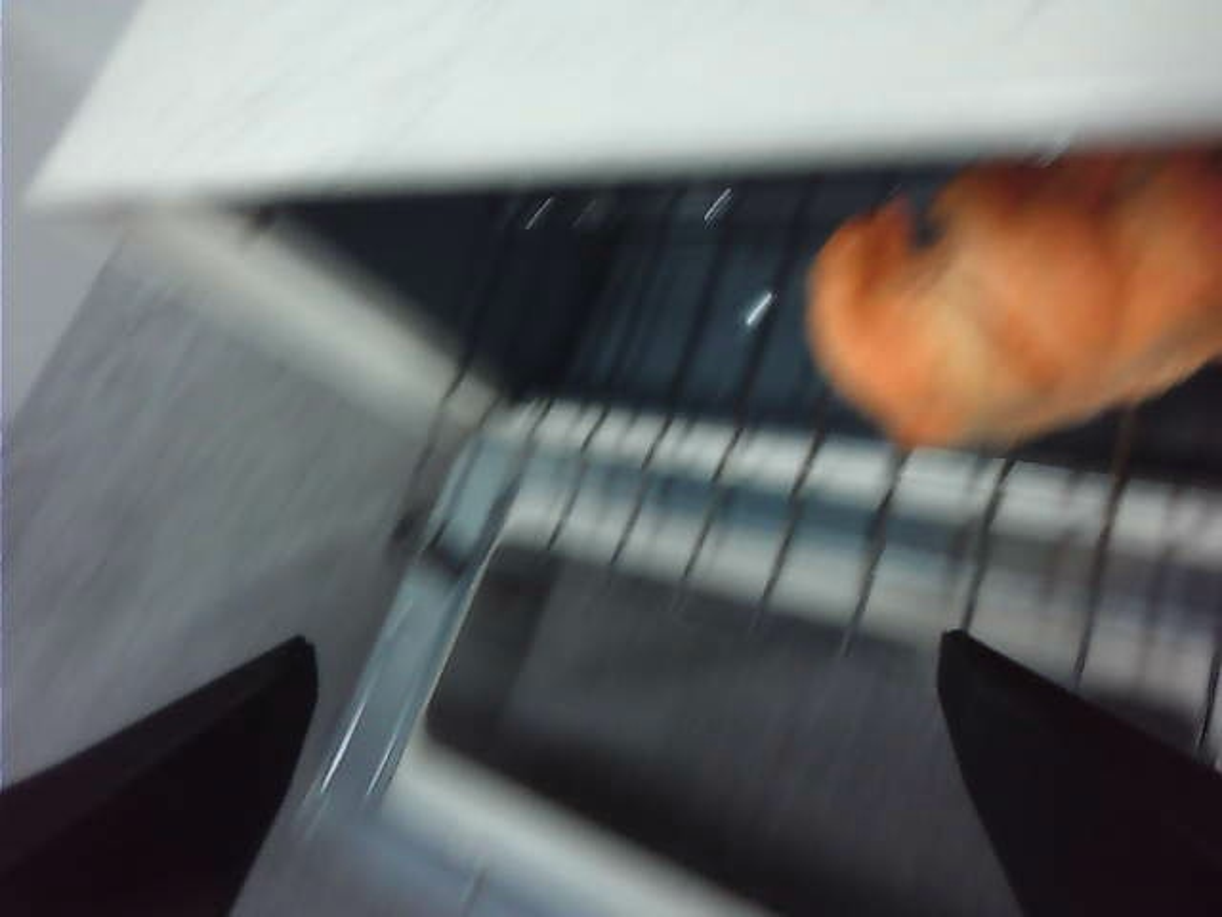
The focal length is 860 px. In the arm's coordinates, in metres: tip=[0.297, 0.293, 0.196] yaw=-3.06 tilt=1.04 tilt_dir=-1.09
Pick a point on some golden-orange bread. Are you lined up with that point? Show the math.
Golden-orange bread: pixel (1062, 297)
Where the gripper would land if lowered vertically: (948, 825)
Error right in the picture ~ 0.067 m
Error up in the picture ~ 0.065 m
Picture right, in the arm's axes = (cos(yaw), sin(yaw)) = (cos(-3.06), sin(-3.06)) = (-0.997, -0.082)
Picture up, in the arm's axes = (-sin(yaw), cos(yaw)) = (0.082, -0.997)
Move = error right * picture right + error up * picture up = 0.067 * (-0.997, -0.082) + 0.065 * (0.082, -0.997) = (-0.061, -0.070) m
New position = tip + move = (0.297, 0.293) + (-0.061, -0.070) = (0.236, 0.223) m
Distance to move = sqrt((-0.061)**2 + (-0.070)**2) = 0.093 m
Lined up (within 0.02 m)? 0.093 >= 0.02, so no
